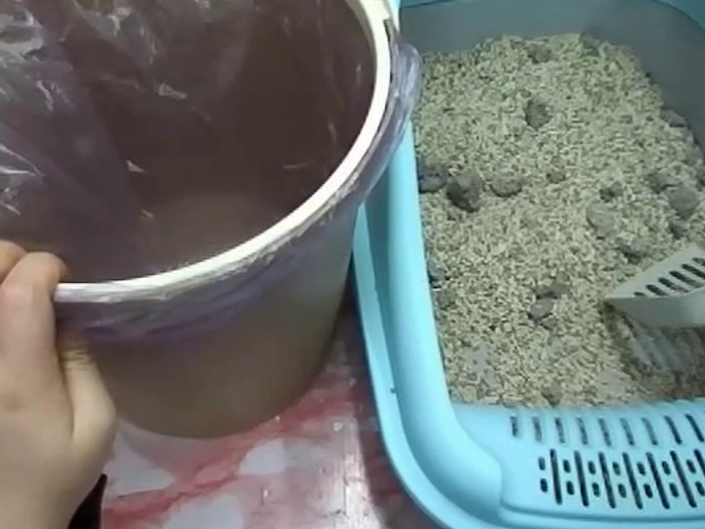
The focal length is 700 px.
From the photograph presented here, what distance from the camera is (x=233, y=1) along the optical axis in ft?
1.307

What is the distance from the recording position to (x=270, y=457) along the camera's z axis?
1.689 ft

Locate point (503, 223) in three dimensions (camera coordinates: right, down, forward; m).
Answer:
(0.122, -0.035, 0.580)

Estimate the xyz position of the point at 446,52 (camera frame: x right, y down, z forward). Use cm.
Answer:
(9.0, -20.6, 67.1)

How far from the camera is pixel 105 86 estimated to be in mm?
452

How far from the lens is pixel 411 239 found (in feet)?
1.469

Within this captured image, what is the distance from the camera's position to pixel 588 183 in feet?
1.952

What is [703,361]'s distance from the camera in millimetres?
559

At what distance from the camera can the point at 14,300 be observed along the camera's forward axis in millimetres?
247

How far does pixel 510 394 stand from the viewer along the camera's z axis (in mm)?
540

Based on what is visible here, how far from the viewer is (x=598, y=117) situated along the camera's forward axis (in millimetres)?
644
